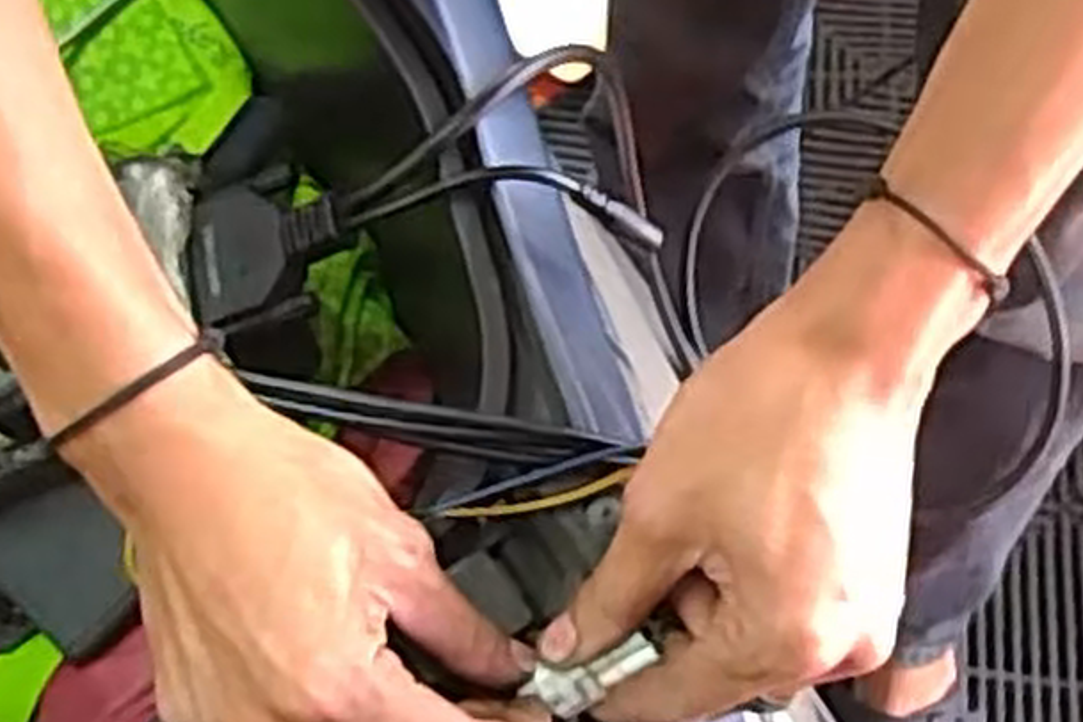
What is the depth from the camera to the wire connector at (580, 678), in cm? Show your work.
Edges: (518, 699), (660, 651)
Actual size across the line of sight ≈ 4.3 cm
Size in the image = sqrt((660 - 518)^2 + (699 - 651)^2) = 150 px
Focal length ≈ 1410 px
Distance = focal length * actual size / size in the image = 1410 * 4.3 / 150 = 40.4 cm
